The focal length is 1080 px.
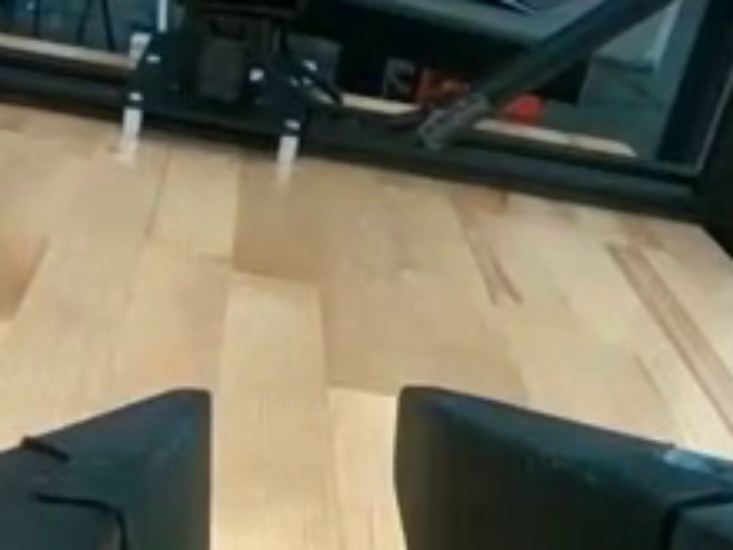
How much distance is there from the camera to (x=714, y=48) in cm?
90.1

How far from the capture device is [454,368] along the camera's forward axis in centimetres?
56.0

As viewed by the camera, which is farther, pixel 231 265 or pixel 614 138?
pixel 614 138

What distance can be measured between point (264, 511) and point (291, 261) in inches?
10.20

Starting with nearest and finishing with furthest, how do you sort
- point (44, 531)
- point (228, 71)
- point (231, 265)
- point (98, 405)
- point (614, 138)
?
point (44, 531) → point (98, 405) → point (231, 265) → point (228, 71) → point (614, 138)

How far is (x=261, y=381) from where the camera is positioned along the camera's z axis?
0.496 m

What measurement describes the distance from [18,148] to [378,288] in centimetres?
28.2

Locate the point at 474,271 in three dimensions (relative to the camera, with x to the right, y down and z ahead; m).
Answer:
(0.065, -0.002, 0.702)

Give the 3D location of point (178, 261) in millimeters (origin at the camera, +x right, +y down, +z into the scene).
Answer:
(-109, -8, 605)

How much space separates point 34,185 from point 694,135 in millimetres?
530

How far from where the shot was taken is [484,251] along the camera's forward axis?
2.430 ft

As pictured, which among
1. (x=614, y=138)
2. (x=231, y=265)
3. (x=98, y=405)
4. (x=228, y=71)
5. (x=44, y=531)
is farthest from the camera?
(x=614, y=138)

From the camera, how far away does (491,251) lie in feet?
2.441

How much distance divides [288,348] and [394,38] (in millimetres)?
659

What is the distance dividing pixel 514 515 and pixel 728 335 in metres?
0.641

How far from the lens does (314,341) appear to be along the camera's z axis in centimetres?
55.1

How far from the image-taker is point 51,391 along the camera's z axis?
44.6 cm

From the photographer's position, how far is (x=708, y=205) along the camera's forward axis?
2.957 feet

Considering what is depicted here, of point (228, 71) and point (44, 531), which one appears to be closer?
point (44, 531)

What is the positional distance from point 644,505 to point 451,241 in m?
0.676

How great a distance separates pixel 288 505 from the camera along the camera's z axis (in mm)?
409

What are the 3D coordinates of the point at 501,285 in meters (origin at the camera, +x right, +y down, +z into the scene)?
(0.079, 0.006, 0.686)

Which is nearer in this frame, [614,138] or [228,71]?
[228,71]
